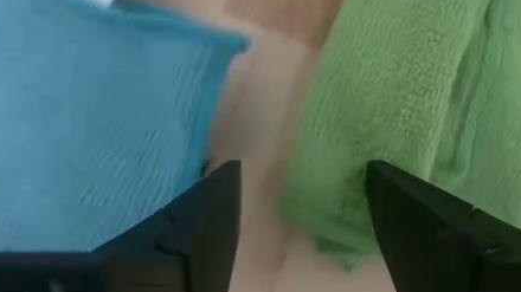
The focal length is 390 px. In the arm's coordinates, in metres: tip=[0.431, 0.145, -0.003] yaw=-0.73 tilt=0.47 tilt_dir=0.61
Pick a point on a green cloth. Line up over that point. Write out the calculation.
Green cloth: at (478, 88)
Spot straight below the gripper: (300, 172)
Offset right in the picture ≈ 0.060 m
Offset up in the picture ≈ 0.027 m
Picture right, in the arm's axes = (cos(yaw), sin(yaw)) = (cos(-0.73), sin(-0.73)) = (0.745, -0.667)
Picture up, in the arm's axes = (-sin(yaw), cos(yaw)) = (0.667, 0.745)
Move = offset right × picture right + offset up × picture up = 0.060 × (0.745, -0.667) + 0.027 × (0.667, 0.745) = (0.063, -0.020) m
Target = tip + move = (0.431, 0.145) + (0.063, -0.020) = (0.494, 0.125) m
Length of the move = √(0.063² + (-0.020)²) = 0.066 m
Lined up already (within 0.02 m)? 0.066 ≥ 0.02, so no
